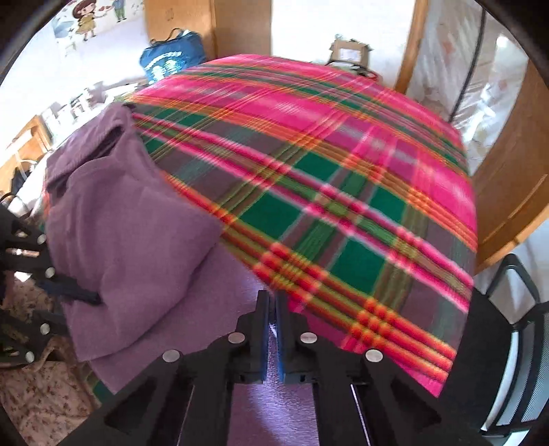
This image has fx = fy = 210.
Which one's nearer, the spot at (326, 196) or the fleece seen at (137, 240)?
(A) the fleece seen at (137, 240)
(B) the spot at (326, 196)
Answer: (A)
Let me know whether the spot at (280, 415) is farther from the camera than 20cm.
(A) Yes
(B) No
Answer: (B)
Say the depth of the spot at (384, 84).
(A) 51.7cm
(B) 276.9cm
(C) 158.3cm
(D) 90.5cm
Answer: (D)
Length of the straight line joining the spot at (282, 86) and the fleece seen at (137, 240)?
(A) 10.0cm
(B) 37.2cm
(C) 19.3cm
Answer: (B)
